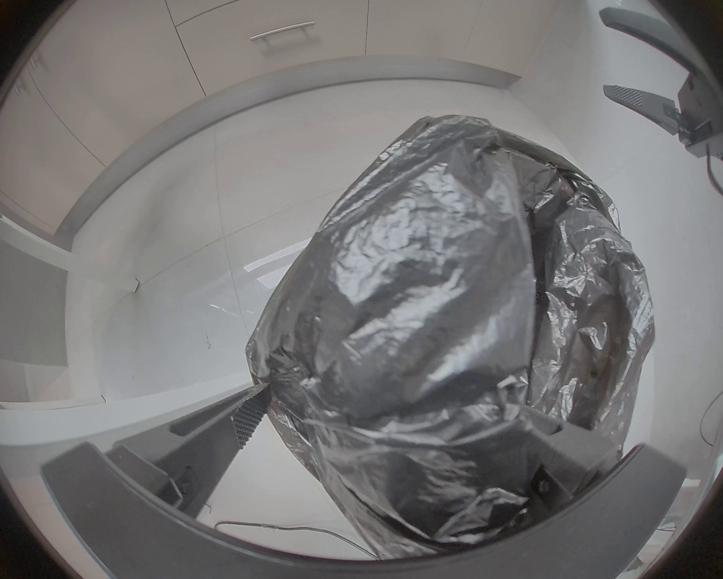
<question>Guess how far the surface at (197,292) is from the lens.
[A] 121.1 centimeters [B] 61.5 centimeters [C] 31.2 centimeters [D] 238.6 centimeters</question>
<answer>C</answer>
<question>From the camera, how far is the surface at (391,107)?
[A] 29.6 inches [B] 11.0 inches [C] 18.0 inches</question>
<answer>C</answer>
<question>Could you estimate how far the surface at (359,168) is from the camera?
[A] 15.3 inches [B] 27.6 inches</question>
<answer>A</answer>
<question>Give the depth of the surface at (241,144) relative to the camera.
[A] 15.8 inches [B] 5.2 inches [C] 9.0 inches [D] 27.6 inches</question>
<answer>A</answer>
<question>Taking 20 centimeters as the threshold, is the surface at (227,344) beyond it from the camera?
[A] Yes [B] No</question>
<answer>A</answer>
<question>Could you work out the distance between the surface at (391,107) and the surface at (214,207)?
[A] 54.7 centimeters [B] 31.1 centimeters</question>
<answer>A</answer>
